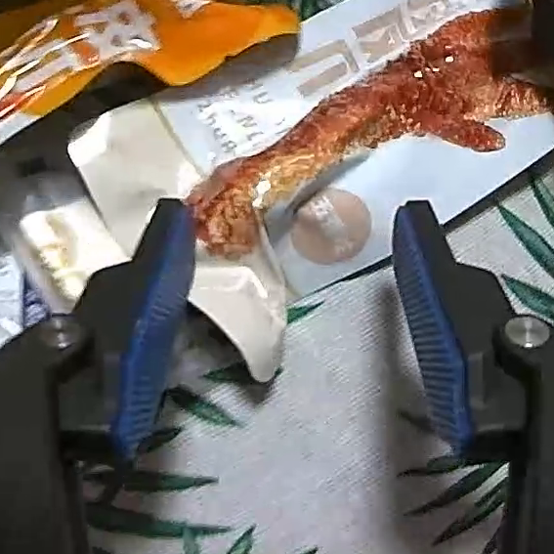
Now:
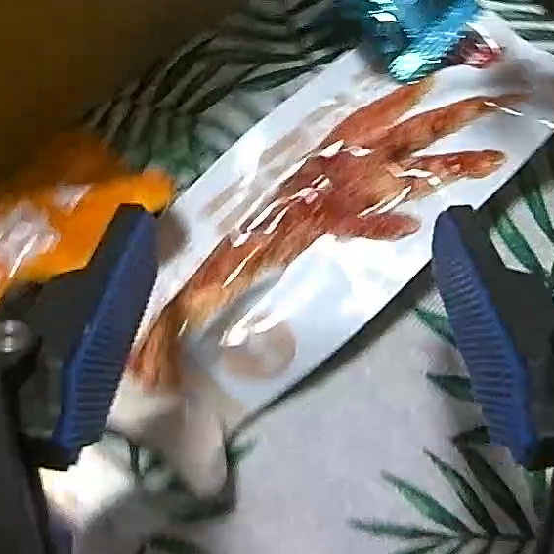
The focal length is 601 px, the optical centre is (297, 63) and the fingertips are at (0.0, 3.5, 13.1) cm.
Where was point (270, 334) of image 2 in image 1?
[346, 216]
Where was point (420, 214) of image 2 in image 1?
[507, 134]
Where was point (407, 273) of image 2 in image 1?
[492, 182]
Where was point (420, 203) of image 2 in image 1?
[510, 123]
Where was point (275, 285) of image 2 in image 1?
[359, 166]
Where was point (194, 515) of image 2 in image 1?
[238, 380]
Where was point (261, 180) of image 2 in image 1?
[356, 52]
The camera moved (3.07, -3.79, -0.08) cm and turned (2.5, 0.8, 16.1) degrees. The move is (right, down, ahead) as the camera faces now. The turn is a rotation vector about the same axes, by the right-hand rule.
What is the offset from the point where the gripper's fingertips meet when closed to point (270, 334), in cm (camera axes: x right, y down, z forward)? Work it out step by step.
Same point in image 1: (346, 216)
Lens distortion: too large to triangulate
Depth by eye ≈ 14.0 cm
Right of the camera ≈ -0.7 cm
Down from the camera ≈ 6.8 cm
Offset = (right, down, depth) − fingertips = (-0.7, 6.8, 14.0) − (0.0, 3.5, 13.1) = (-0.7, 3.3, 0.9) cm
Between the fingers? no
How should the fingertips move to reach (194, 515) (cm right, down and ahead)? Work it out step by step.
Same point in image 1: (238, 380)
Lens distortion: too large to triangulate
Depth by eye ≈ 11.8 cm
Right of the camera ≈ -2.6 cm
Down from the camera ≈ 11.4 cm
Offset = (right, down, depth) − fingertips = (-2.6, 11.4, 11.8) − (0.0, 3.5, 13.1) = (-2.6, 7.9, -1.3) cm
Between the fingers? no
